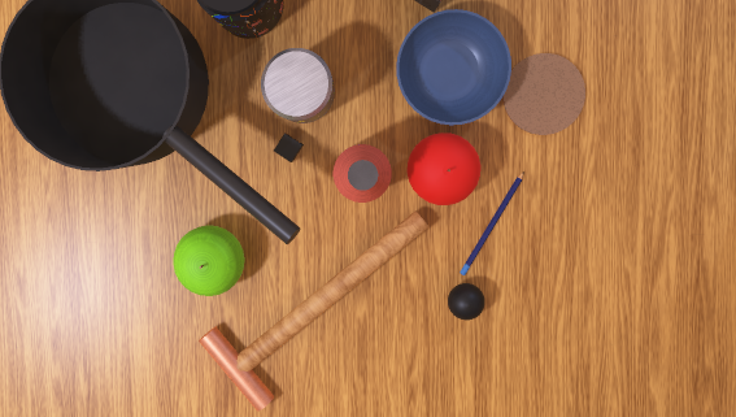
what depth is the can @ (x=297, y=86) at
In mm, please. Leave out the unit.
736
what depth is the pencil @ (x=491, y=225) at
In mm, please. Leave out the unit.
857
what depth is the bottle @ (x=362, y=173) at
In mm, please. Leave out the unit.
712
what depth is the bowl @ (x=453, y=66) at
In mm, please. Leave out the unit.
843
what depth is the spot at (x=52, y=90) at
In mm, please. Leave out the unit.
834
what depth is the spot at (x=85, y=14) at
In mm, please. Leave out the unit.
827
